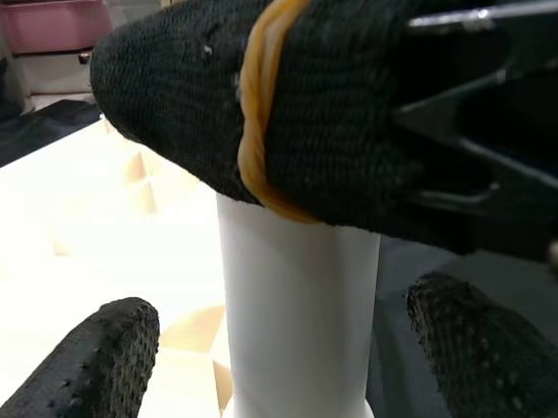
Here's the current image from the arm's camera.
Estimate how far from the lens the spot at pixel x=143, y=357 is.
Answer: about 8.3 cm
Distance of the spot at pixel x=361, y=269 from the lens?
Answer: about 9.7 cm
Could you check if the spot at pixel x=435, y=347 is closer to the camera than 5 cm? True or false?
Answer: false
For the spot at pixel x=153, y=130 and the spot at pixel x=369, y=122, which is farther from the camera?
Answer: the spot at pixel x=153, y=130
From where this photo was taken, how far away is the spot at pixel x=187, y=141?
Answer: about 7.3 cm
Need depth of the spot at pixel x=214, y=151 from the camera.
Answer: about 6.9 cm
